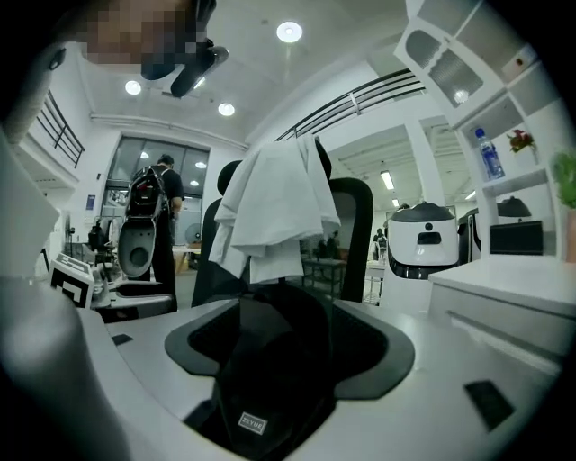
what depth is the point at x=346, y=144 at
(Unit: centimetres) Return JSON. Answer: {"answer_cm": 183.6}
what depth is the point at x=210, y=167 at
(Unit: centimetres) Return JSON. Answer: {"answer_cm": 399.5}
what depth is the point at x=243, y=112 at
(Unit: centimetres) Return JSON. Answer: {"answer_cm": 364.3}
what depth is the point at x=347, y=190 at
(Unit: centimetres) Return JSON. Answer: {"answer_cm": 32.2}
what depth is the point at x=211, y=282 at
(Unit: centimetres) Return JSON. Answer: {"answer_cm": 34.4}
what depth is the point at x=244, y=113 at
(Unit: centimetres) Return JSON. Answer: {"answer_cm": 368.2}
